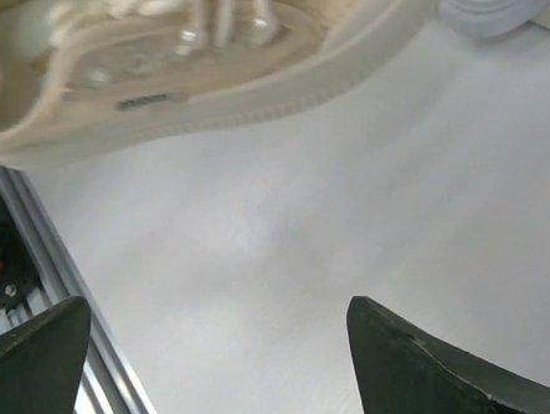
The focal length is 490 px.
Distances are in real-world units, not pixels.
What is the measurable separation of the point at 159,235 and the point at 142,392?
0.156 metres

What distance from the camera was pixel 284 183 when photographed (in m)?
0.452

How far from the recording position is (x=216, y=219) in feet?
1.544

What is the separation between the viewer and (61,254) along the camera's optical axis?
552mm

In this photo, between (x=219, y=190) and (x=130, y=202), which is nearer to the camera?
(x=219, y=190)

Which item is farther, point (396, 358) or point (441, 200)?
point (441, 200)

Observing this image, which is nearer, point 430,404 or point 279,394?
point 430,404

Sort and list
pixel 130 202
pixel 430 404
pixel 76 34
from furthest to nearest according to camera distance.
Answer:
pixel 130 202, pixel 76 34, pixel 430 404

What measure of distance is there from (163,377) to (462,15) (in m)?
0.386

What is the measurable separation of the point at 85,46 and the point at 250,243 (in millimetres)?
287

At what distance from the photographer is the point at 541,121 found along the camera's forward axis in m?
0.377

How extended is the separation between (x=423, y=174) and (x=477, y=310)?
11.2 centimetres

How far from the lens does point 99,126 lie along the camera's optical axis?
20.4 cm

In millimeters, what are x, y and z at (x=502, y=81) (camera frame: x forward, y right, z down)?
(400, 175, -96)

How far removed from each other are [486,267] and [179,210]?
0.286 metres

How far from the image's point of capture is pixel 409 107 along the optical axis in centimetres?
42.6

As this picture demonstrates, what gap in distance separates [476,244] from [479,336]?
6.6 centimetres

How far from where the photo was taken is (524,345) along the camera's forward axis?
1.082 ft

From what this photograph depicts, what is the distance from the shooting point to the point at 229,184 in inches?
18.87

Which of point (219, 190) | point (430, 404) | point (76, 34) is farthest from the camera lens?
point (219, 190)

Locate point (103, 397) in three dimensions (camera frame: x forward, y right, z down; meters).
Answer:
(0.456, -0.170, 0.188)

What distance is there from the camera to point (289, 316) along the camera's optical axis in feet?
1.329

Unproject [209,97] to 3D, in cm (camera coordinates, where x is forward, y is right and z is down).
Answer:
(21.0, -2.8, -4.6)
